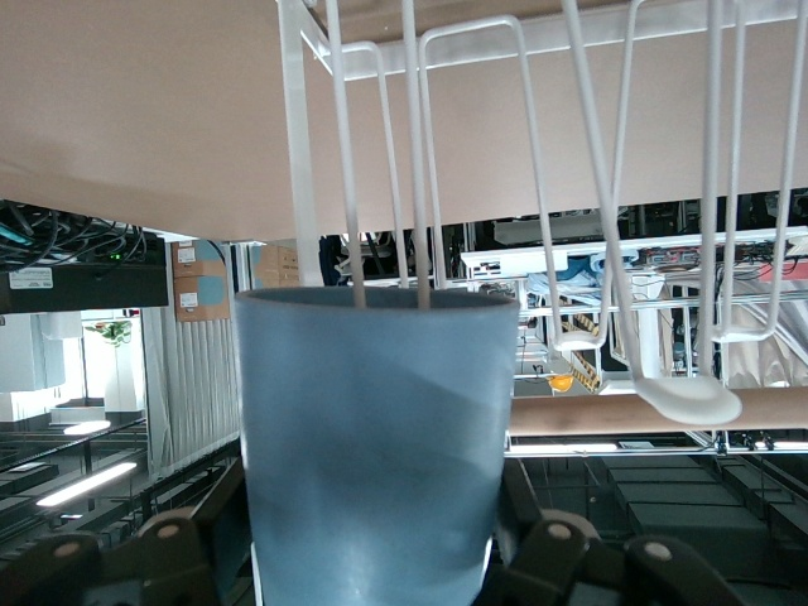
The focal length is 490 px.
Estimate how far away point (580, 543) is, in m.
0.105
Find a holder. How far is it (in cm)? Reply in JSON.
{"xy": [530, 30], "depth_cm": 22.9}
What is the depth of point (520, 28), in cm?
21.5
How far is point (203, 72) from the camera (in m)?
0.258
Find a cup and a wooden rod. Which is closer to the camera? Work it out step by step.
Cup: at (376, 437), depth ≈ 10.8 cm
Wooden rod: at (606, 412), depth ≈ 16.3 cm
Comparison: 10.8 < 16.3
Closer to the camera: cup
